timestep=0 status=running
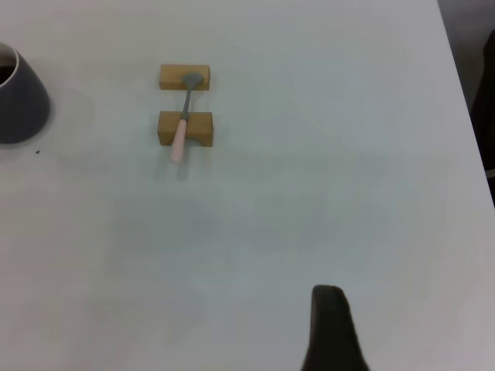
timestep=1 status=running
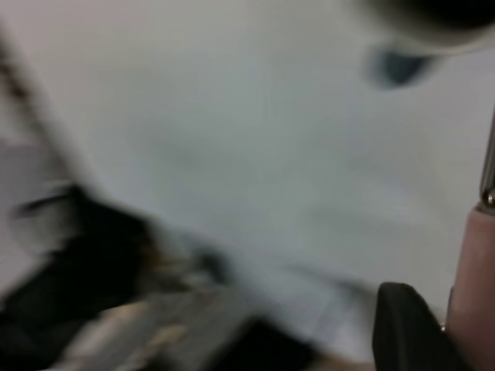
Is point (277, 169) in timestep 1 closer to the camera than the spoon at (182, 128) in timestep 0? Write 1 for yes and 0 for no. 1
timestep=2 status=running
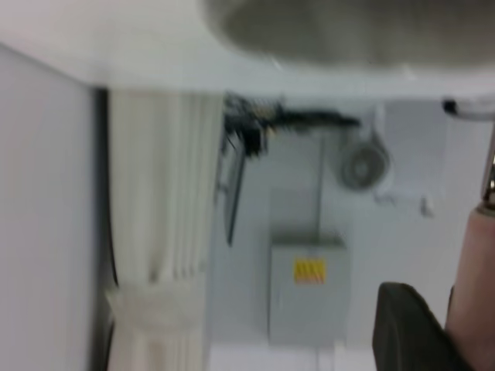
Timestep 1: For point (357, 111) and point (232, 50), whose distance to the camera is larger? Point (232, 50)
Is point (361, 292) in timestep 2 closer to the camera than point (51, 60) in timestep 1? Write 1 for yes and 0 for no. 0
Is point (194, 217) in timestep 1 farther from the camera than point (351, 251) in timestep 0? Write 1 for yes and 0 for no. 1
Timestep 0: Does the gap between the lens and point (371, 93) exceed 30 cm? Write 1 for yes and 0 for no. 1
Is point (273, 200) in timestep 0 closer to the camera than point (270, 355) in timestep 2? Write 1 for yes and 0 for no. 1
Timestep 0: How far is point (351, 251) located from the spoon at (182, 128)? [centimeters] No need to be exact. 23 cm
